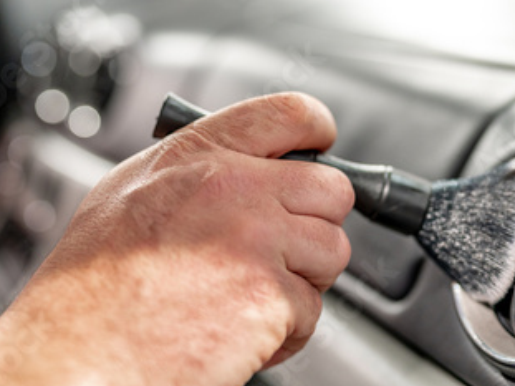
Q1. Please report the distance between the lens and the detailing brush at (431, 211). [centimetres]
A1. Around 54.7 centimetres

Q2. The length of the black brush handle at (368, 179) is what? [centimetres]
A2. Around 13.2 centimetres

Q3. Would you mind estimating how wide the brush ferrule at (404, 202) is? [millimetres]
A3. Around 27 millimetres

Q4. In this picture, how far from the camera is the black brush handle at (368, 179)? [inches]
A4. Around 21.0 inches

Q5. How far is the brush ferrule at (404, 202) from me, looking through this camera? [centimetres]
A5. Around 53.8 centimetres

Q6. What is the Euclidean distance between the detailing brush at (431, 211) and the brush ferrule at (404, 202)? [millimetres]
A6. Around 17 millimetres

